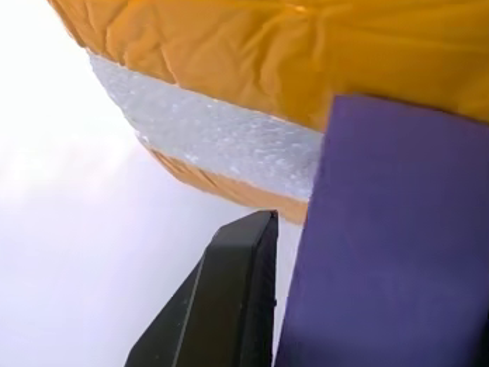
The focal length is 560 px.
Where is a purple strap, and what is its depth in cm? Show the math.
Pixel: (399, 283)
Endpoints: (293, 269), (486, 319)
Span in the image = √((486 - 293)² + (319 - 269)²) = 199 px
True span ≈ 2.6 cm
Distance from the camera = focal length × true span / span in the image = 560 × 2.6 / 199 = 7.3 cm
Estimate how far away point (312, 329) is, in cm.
7.5
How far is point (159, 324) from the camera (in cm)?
7.2
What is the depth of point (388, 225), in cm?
7.1
